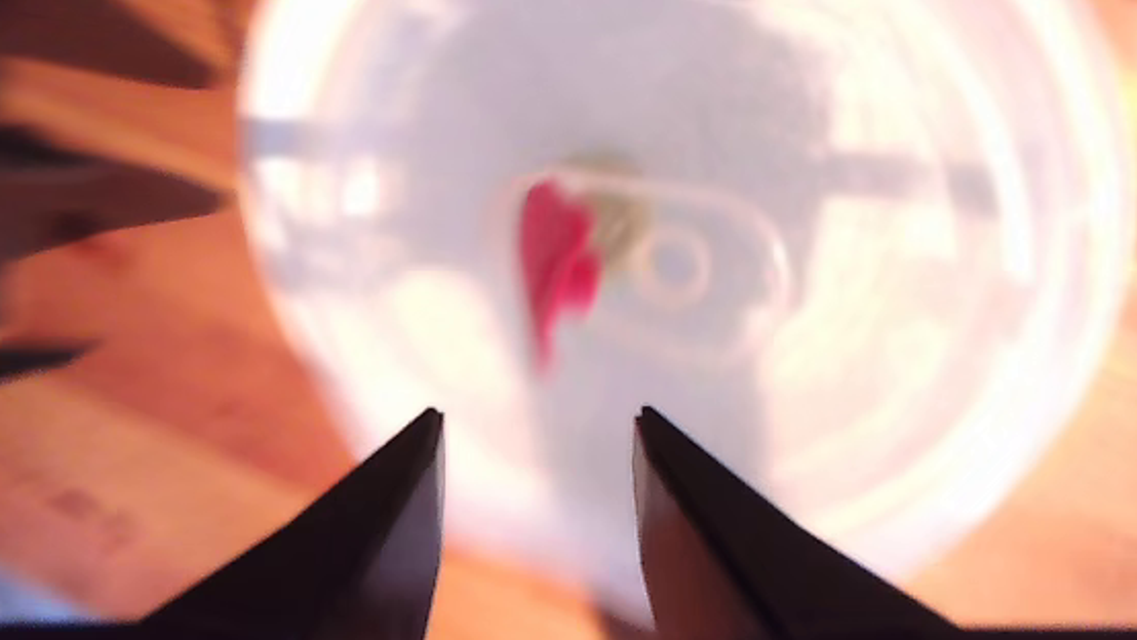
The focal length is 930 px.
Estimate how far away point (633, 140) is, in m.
0.227
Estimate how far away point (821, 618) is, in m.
0.078
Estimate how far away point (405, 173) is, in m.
0.244
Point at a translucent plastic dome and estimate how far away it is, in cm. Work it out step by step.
Pixel: (678, 156)
Edges: (253, 243), (1115, 97)
Size in the image = √((1115 - 253)² + (243 - 97)²) = 874 px
Real size ≈ 20.9 cm
Distance from the camera = focal length × real size / size in the image = 930 × 20.9 / 874 = 22.2 cm
